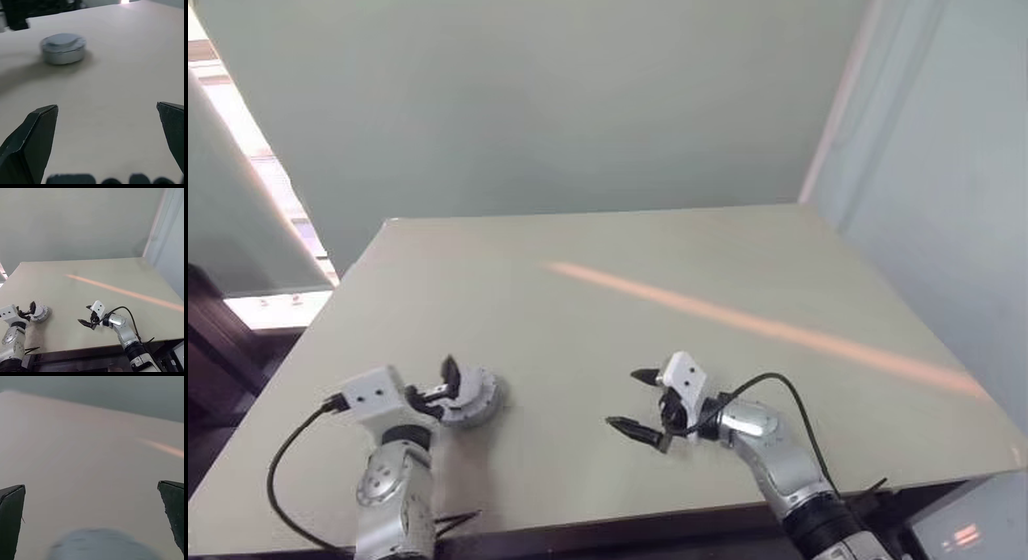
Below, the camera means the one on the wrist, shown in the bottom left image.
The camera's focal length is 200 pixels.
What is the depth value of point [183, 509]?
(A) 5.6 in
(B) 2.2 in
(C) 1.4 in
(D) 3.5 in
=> D
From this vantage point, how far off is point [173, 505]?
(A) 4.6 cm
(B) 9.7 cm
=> B
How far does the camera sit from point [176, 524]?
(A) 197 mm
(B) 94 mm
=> B
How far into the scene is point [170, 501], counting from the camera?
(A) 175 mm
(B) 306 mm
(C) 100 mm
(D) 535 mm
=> C
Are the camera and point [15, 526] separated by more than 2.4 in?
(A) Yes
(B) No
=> A
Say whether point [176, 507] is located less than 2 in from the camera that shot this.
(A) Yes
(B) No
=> B
